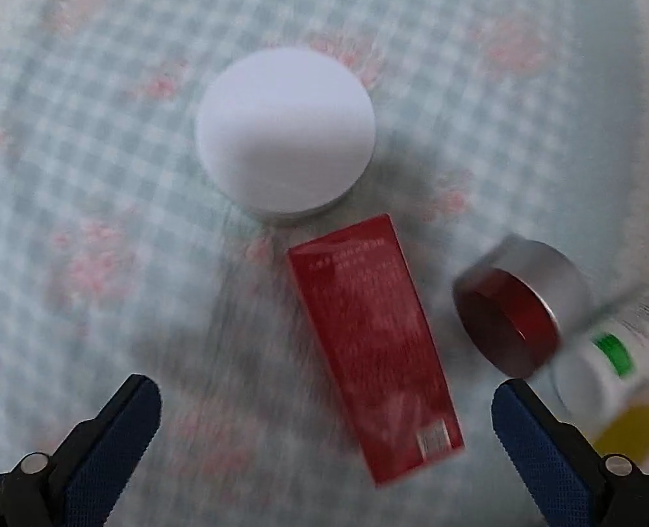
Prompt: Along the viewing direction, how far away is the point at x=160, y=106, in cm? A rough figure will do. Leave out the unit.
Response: 17

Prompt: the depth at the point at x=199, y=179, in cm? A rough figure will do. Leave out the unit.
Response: 17

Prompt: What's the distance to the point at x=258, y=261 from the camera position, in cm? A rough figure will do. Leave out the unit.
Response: 17

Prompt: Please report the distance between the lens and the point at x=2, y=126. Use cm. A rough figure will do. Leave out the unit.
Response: 16

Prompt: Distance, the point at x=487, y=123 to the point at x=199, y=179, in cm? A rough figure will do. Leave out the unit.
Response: 15

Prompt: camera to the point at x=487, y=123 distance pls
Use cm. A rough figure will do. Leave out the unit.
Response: 19

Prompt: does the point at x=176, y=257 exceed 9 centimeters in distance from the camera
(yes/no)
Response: Yes.

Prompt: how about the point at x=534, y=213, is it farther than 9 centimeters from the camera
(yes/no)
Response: Yes.

